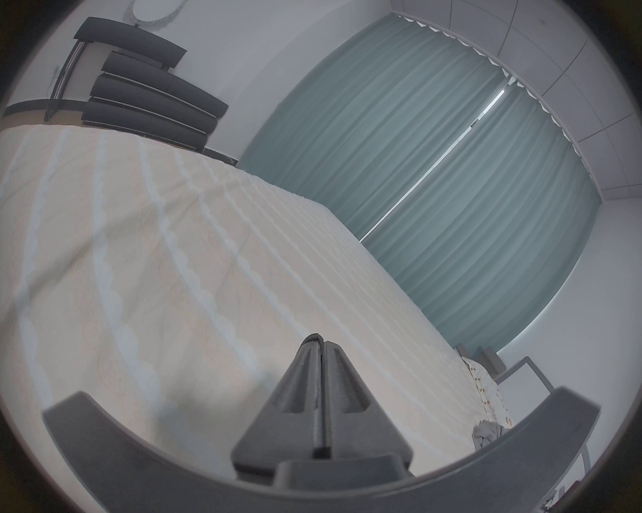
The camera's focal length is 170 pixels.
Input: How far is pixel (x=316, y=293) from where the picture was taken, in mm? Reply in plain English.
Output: The range from the camera to pixel (x=316, y=293) is 291 mm.
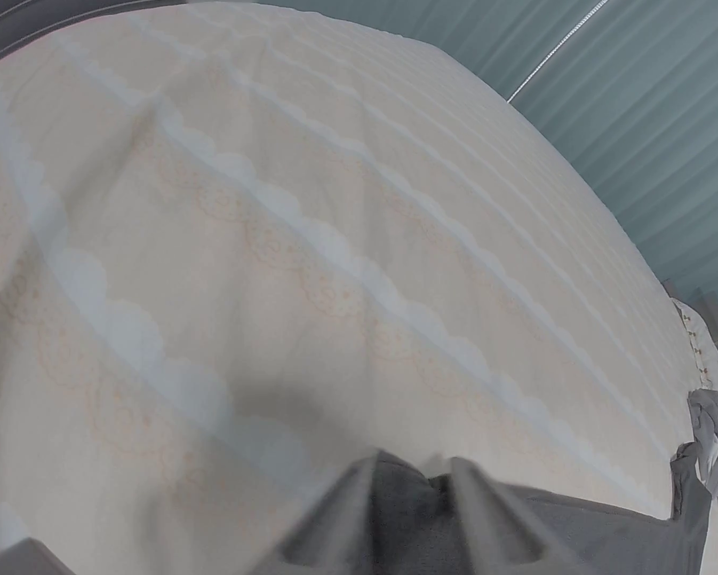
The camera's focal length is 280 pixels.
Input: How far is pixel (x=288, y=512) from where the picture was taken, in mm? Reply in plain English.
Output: The range from the camera to pixel (x=288, y=512) is 65 mm.
